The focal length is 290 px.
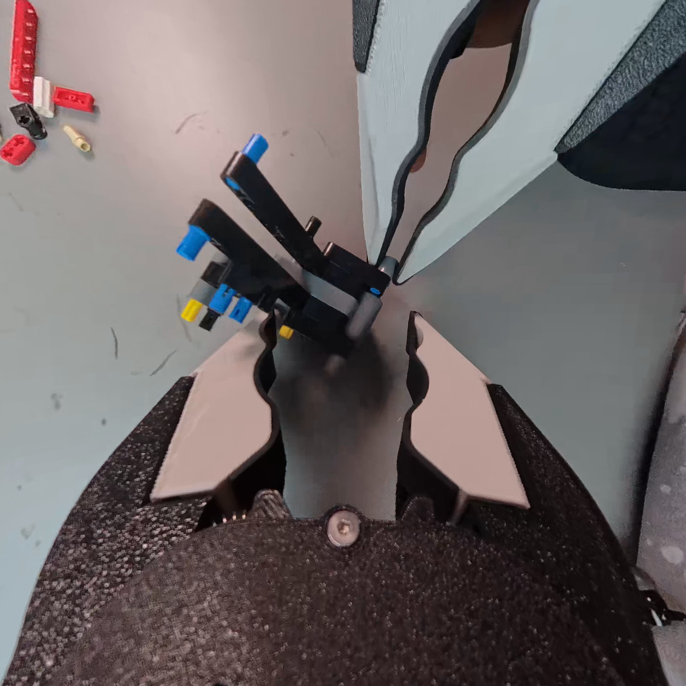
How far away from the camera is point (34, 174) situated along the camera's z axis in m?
0.14

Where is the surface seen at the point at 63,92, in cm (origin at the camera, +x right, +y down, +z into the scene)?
(-14.3, -12.8, 14.7)

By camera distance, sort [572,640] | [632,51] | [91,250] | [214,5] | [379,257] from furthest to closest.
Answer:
[214,5] → [91,250] → [379,257] → [632,51] → [572,640]

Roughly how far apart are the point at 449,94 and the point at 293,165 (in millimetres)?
113

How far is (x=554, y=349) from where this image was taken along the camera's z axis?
0.560ft

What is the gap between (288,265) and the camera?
0.374 feet

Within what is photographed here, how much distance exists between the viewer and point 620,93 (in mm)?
72

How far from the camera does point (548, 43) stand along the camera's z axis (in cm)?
7.1

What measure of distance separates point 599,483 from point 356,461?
14.1cm

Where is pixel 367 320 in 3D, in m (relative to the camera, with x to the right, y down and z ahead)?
(0.011, -0.010, 0.123)

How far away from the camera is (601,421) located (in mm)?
168

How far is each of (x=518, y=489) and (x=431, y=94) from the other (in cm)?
11.2

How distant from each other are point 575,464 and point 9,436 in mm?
286

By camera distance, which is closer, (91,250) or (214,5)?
(91,250)

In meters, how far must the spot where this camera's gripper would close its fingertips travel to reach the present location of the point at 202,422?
0.09

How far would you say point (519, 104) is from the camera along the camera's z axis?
79 millimetres

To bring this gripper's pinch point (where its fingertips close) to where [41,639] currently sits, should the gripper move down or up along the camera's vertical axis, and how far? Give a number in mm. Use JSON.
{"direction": "down", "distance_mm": 58}

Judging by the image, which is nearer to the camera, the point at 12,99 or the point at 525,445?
the point at 525,445

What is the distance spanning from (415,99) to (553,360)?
0.16m

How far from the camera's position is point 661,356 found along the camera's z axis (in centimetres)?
17.9

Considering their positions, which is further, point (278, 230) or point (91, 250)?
point (91, 250)

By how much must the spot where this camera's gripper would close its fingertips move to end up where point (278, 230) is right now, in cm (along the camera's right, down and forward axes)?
(-2.1, -2.2, -5.8)

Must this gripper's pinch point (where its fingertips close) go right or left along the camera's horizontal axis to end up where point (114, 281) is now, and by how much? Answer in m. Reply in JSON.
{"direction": "left", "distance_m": 0.114}

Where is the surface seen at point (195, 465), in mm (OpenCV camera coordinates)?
(-34, 28, 66)

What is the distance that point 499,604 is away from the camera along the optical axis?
1.70 inches

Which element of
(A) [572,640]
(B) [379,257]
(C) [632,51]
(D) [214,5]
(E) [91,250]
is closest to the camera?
(A) [572,640]

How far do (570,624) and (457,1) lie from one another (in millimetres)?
130
